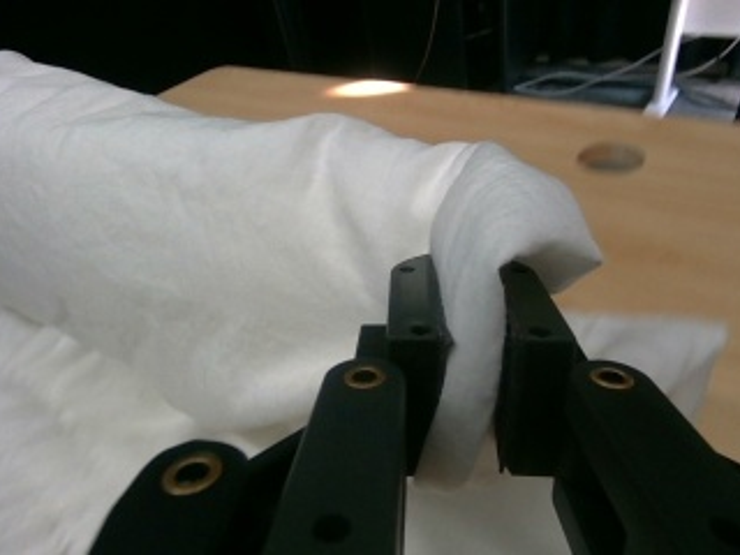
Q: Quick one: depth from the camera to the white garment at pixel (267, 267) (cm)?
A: 15.9 centimetres
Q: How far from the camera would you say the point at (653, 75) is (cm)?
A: 180.2 centimetres
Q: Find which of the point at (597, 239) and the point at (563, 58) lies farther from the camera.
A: the point at (563, 58)
